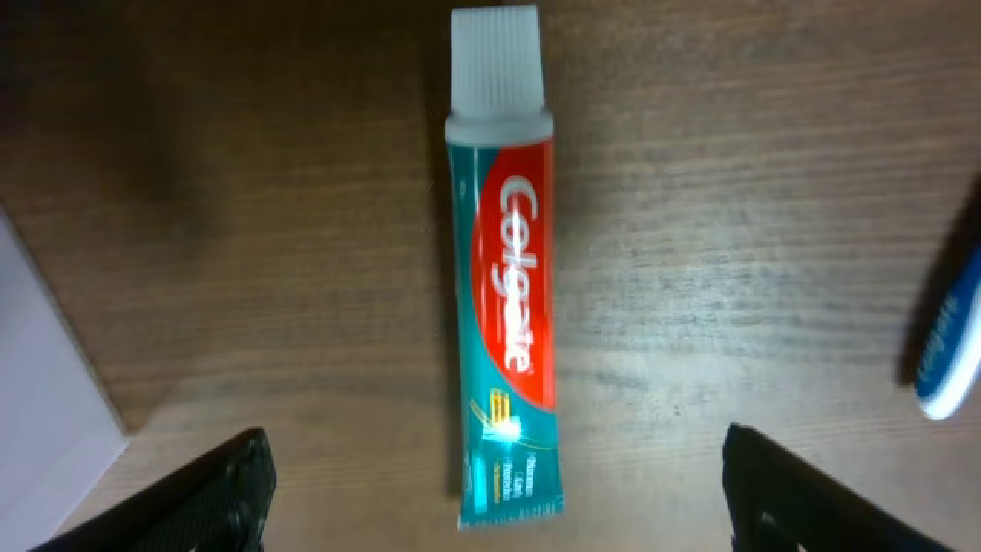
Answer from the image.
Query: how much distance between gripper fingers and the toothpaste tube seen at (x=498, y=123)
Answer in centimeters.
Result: Approximately 6.4 centimeters.
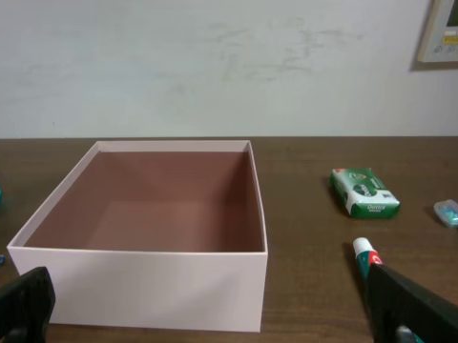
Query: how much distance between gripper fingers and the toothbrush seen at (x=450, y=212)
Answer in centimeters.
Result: Approximately 40.9 centimeters.
